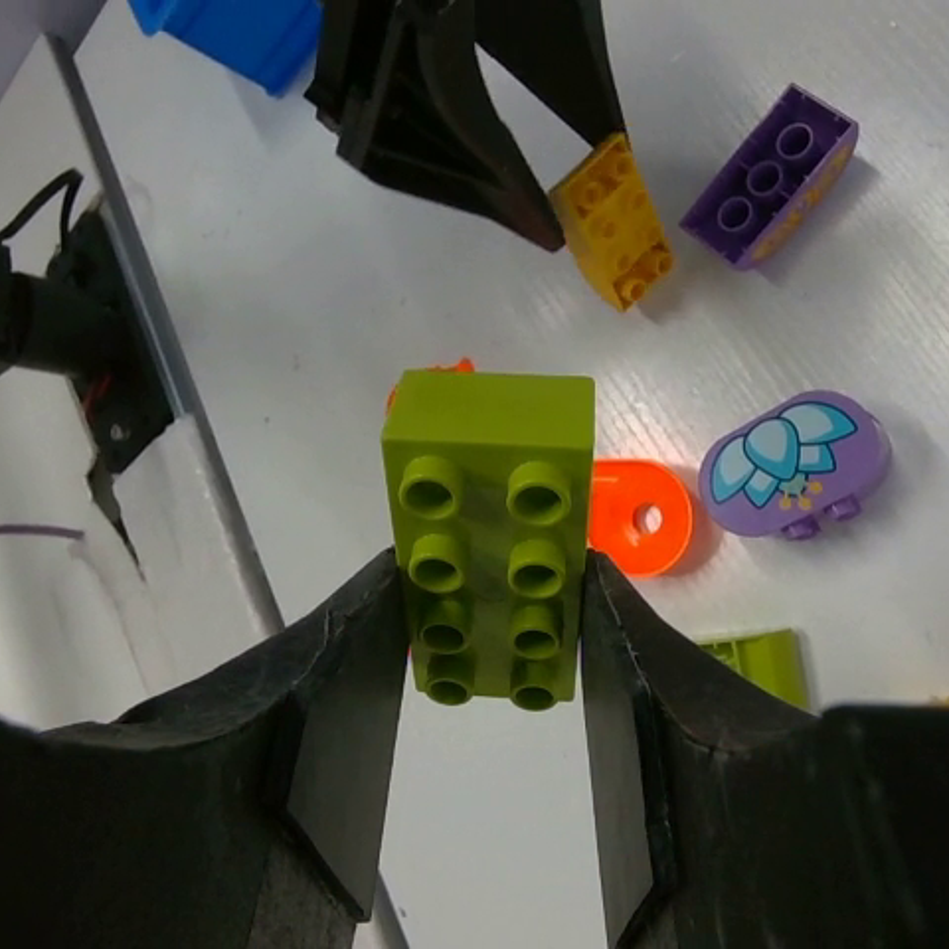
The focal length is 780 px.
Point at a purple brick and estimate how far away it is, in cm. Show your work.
Location: (793, 157)
Opposite edges: (737, 149), (809, 208)
Size in pixels = √((809 − 737)² + (208 − 149)²) = 93 px
True size ≈ 3.5 cm
Distance = focal length × true size ÷ size in pixels = 780 × 3.5 ÷ 93 = 29.4 cm
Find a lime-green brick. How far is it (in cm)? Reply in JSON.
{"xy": [487, 453], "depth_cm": 11.2}
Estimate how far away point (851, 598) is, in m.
0.281
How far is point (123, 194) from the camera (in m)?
0.568
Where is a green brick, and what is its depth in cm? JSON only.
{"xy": [768, 657], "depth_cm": 27.8}
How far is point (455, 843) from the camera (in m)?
0.367
